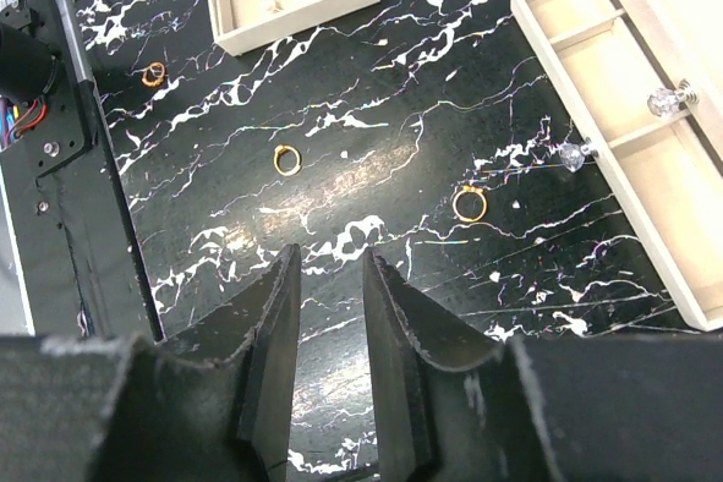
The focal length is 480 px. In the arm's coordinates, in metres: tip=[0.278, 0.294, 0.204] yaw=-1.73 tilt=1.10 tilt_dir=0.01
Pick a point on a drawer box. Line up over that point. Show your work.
Drawer box: pixel (636, 127)
Spot straight below the gripper: (421, 276)
Error right in the image ≈ 0.137 m
Error up in the image ≈ 0.086 m
Image right, in the arm's axes = (cos(yaw), sin(yaw)) = (cos(-1.73), sin(-1.73)) = (-0.159, -0.987)
Image up, in the arm's axes = (-sin(yaw), cos(yaw)) = (0.987, -0.159)
Move = error right × image right + error up × image up = 0.137 × (-0.159, -0.987) + 0.086 × (0.987, -0.159) = (0.063, -0.149) m
Goal = tip + move = (0.278, 0.294) + (0.063, -0.149) = (0.341, 0.145) m
Distance to move = √(0.063² + (-0.149)²) = 0.162 m
Lined up to begin with (within 0.02 m)? 0.162 ≥ 0.02, so no
